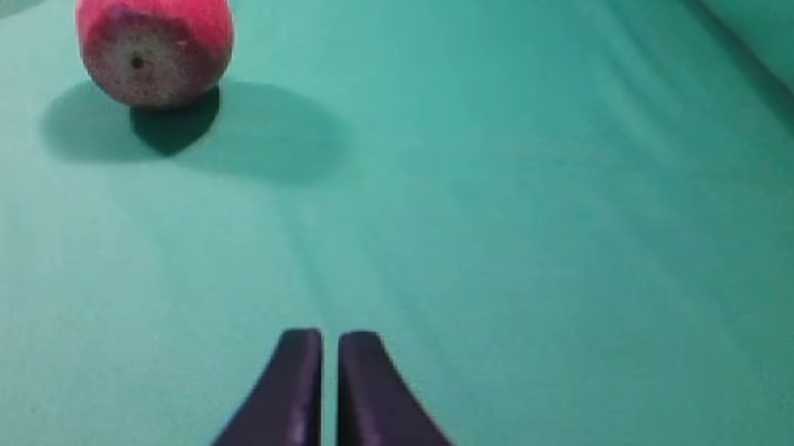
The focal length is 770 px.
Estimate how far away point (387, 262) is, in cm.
32.7
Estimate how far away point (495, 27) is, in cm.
49.5
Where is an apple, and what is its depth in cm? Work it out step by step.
Location: (154, 16)
Edges: (79, 27), (232, 27)
Apparent size = 232 − 79 = 153 px
Actual size ≈ 7.4 cm
Distance = focal length × actual size / apparent size = 770 × 7.4 / 153 = 37.2 cm
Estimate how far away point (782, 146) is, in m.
0.399
